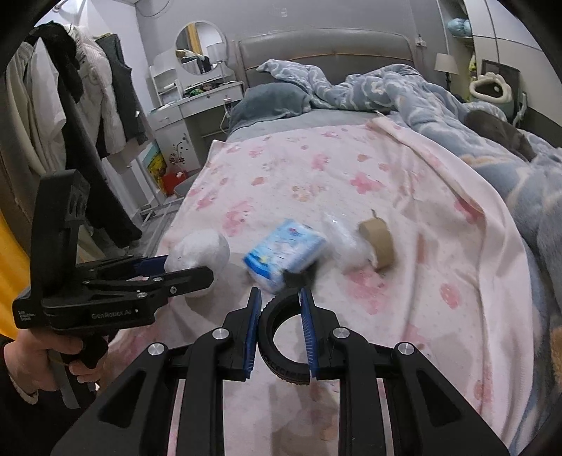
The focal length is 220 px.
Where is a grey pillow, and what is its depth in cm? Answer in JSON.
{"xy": [274, 100], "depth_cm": 85.8}
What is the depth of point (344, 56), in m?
1.169
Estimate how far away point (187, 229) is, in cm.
31.1
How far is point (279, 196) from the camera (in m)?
0.321
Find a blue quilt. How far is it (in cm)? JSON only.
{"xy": [397, 91], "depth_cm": 44.7}
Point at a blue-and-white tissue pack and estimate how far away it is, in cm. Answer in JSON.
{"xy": [293, 246], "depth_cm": 20.0}
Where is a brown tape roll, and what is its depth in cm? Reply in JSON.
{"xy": [373, 230], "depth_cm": 16.9}
